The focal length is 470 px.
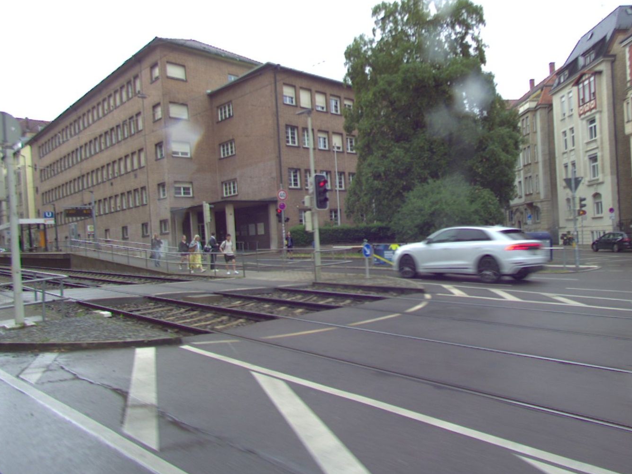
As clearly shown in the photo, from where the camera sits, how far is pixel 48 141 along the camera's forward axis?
6929cm

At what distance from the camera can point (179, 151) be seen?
42589 millimetres

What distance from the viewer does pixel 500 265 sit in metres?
12.6

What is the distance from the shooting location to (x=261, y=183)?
1541 inches

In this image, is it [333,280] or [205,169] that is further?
[205,169]

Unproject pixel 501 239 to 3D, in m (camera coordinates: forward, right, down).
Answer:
(12.70, 5.16, 0.07)

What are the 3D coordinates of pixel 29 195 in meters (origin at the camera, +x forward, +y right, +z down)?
(82.60, -46.78, -6.52)

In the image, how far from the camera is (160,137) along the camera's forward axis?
42.2 m

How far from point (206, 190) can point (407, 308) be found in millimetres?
37024

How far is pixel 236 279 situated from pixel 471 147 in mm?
14668

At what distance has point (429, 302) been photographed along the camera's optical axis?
9575 millimetres

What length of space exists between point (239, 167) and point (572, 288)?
112 feet

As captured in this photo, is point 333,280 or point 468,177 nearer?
point 333,280

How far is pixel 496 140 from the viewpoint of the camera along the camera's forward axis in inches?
961

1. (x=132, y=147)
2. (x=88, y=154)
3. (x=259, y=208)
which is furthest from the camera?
(x=88, y=154)

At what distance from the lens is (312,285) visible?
549 inches

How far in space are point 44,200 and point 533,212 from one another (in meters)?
68.5

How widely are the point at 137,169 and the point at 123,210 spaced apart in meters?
5.34

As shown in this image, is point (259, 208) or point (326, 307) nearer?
point (326, 307)

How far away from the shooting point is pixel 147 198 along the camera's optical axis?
44.8 m

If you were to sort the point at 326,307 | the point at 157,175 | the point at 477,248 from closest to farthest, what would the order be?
1. the point at 326,307
2. the point at 477,248
3. the point at 157,175

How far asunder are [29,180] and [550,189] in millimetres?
79904

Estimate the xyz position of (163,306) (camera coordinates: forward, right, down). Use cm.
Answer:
(1223, -376, 168)
